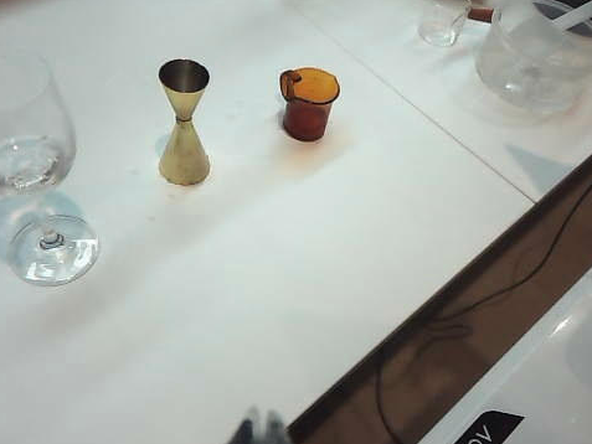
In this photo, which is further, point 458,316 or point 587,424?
point 458,316

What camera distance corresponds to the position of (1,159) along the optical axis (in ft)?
1.236

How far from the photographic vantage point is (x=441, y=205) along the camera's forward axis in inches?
24.40

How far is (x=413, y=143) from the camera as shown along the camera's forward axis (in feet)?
2.196

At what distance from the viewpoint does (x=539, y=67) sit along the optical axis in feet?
2.232

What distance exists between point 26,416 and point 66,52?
423 millimetres

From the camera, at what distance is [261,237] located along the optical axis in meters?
0.564

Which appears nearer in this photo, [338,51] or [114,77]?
[114,77]

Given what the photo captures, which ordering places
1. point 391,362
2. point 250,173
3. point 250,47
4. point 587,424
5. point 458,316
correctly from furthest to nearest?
point 458,316
point 391,362
point 250,47
point 250,173
point 587,424

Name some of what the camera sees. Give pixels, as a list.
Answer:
- glass (13,154)

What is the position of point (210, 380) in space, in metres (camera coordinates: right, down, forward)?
(-0.071, 0.132, 0.476)

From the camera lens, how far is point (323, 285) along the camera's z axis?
541 mm

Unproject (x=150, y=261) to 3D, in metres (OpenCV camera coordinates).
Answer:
(-0.135, 0.036, 0.532)

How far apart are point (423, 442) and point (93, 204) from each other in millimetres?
376

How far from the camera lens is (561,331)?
1.808 feet

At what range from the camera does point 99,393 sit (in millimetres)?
458

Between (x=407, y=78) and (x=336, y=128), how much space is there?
144 mm

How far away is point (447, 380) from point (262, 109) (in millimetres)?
866
